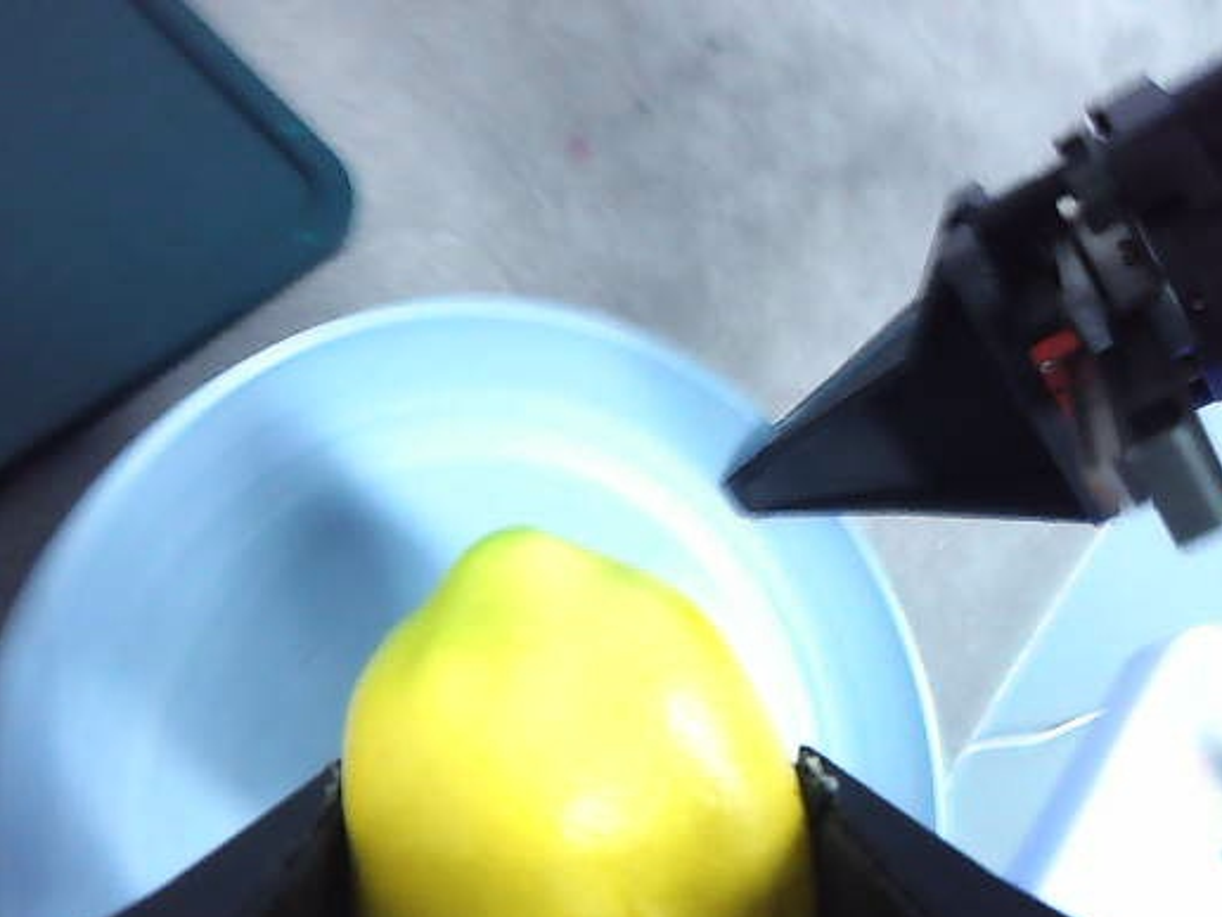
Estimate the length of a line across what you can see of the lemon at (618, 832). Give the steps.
True size ≈ 4.8 cm
Edges: (350, 842), (802, 826)
Size in the image = sqrt((802 - 350)^2 + (842 - 826)^2) = 452 px
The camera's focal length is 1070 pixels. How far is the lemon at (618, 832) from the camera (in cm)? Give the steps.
Depth = focal length * true size / size in the image = 1070 * 4.8 / 452 = 11.4 cm
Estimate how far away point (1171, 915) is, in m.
0.376
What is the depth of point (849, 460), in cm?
24.2
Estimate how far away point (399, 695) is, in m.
0.116
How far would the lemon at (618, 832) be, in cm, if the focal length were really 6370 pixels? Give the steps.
Depth = focal length * true size / size in the image = 6370 * 4.8 / 452 = 67.6 cm
